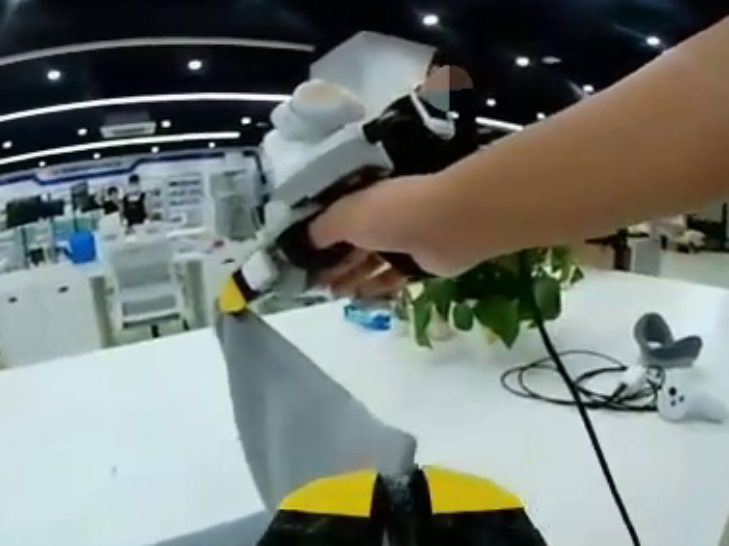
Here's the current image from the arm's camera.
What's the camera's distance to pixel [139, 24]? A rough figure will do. 284cm
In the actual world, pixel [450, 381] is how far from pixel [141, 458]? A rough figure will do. 55cm
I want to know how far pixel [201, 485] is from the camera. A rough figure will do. 44cm
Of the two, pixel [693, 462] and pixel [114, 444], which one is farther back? pixel [114, 444]
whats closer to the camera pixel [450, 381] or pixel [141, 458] pixel [141, 458]
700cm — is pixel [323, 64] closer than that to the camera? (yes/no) yes
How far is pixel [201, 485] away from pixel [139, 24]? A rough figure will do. 399cm
